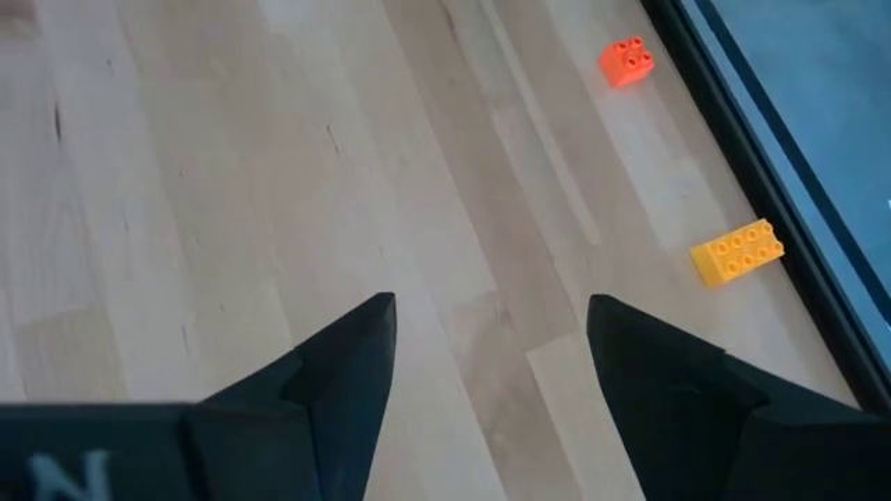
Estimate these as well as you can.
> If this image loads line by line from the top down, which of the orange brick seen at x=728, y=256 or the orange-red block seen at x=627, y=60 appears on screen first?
The orange-red block.
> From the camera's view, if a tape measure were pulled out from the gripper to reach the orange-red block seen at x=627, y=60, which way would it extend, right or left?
Right.
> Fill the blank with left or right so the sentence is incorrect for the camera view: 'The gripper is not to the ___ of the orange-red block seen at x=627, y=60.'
Left.
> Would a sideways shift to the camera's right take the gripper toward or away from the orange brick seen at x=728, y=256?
Toward.
